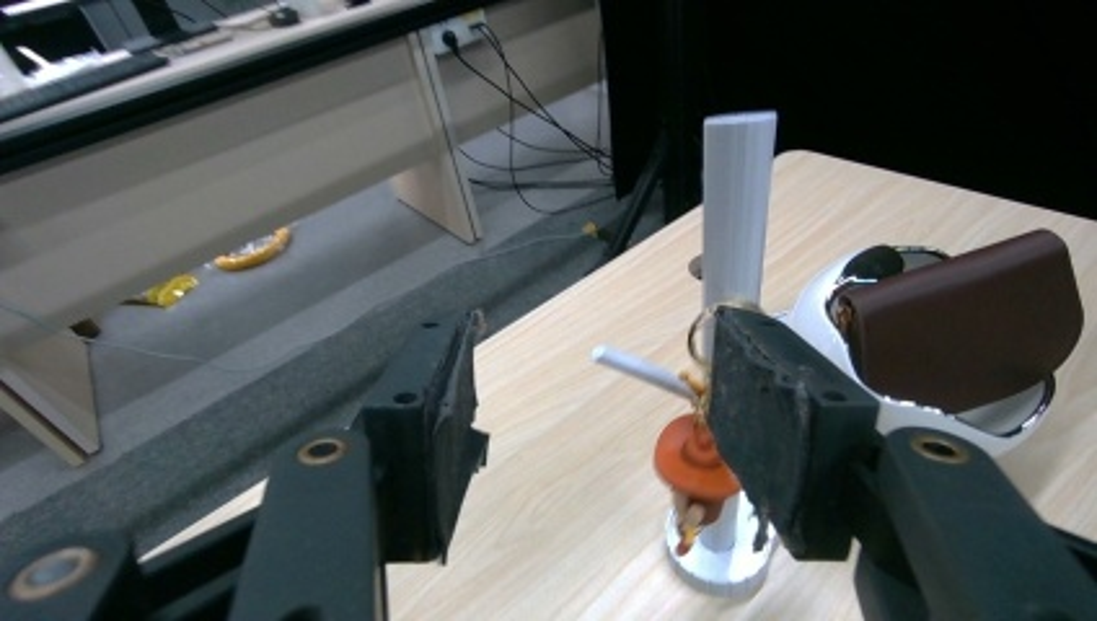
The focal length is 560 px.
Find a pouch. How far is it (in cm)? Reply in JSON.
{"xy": [966, 316], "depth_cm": 27.8}
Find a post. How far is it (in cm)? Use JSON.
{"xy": [738, 195], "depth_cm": 16.7}
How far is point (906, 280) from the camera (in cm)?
28.4
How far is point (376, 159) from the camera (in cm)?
140.9
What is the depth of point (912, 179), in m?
0.589
